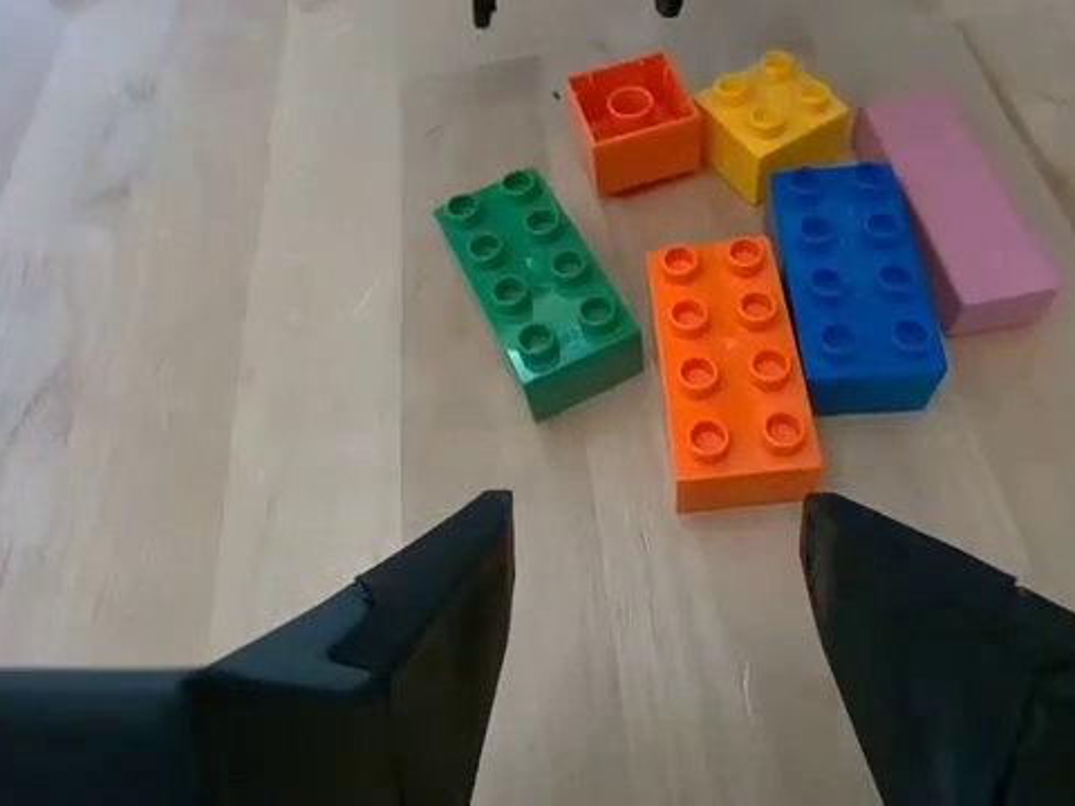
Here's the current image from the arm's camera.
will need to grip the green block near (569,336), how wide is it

3.0 centimeters

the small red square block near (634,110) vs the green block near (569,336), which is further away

the small red square block

